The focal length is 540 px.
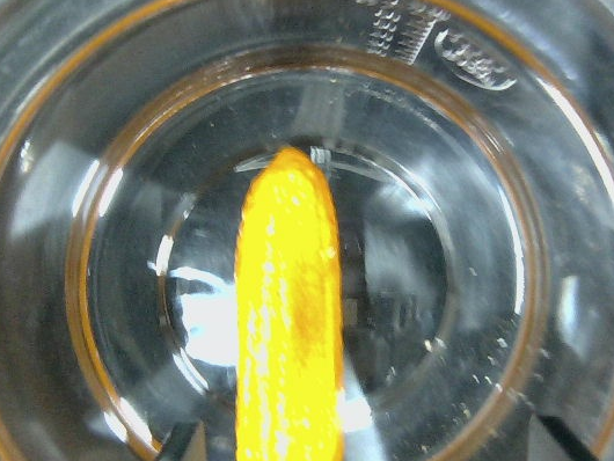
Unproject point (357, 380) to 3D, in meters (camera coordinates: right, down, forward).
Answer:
(0.023, 0.067, 0.238)

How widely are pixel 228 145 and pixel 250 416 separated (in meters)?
0.11

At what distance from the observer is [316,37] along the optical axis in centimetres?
19.3

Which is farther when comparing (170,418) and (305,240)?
(170,418)

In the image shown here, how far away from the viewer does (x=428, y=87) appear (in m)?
0.20

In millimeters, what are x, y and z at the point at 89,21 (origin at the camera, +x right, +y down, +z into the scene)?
(-61, -59, 153)

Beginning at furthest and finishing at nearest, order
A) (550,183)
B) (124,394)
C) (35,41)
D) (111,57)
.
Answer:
1. (124,394)
2. (550,183)
3. (111,57)
4. (35,41)

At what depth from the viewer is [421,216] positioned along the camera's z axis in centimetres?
23.7

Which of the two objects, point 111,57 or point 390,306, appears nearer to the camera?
point 111,57

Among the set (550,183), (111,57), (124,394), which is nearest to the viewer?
(111,57)

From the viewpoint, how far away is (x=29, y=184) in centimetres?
17.7

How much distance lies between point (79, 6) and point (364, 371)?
176mm

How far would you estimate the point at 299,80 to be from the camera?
215 millimetres

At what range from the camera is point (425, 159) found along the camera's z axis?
229mm

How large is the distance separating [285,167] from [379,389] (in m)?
0.11

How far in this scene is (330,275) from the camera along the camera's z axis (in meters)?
0.21

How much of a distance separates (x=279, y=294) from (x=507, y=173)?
101 millimetres

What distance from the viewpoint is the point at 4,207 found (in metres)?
0.17

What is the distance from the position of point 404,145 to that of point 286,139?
5.1 cm

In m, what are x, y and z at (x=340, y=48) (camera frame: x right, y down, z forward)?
(0.012, -0.067, 0.197)

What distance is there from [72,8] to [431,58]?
11.2 centimetres

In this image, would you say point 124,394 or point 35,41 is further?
point 124,394

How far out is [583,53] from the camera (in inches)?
5.79
